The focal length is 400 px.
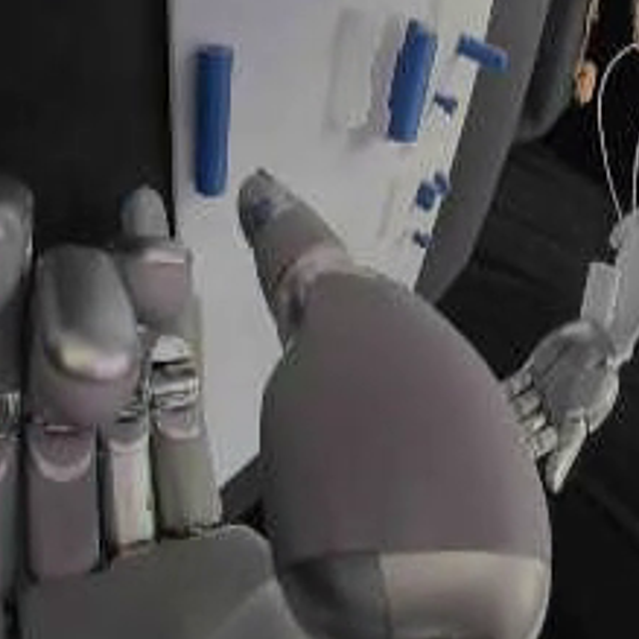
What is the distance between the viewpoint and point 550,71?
1.284 m

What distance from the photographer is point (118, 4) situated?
0.105m

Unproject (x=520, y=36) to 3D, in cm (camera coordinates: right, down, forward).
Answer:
(32.3, -33.0, 51.2)

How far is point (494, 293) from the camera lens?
1.493m

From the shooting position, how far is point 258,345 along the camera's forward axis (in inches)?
11.20

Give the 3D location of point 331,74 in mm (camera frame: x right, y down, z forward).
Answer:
(11, -111, 209)

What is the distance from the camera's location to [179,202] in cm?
16.5

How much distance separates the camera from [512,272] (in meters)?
1.606

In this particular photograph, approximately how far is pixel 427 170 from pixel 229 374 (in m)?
0.260

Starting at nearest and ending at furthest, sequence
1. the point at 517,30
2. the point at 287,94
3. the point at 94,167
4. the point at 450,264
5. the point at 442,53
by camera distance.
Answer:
the point at 94,167 < the point at 287,94 < the point at 442,53 < the point at 517,30 < the point at 450,264

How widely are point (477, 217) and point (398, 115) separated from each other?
22.99 inches

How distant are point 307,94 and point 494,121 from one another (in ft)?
1.584

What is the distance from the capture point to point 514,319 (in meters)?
1.428

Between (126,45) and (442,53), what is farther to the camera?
(442,53)

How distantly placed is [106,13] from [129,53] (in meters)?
0.016

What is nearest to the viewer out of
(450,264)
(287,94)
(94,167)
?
(94,167)

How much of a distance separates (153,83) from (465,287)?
147.6cm

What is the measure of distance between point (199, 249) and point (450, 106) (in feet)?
0.795

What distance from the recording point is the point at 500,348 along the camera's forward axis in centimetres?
132.0

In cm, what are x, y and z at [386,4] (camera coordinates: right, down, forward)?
(5.0, -15.6, 21.9)

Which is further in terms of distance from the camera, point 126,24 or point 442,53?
point 442,53

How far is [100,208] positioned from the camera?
0.450 feet

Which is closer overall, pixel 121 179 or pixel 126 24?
pixel 126 24
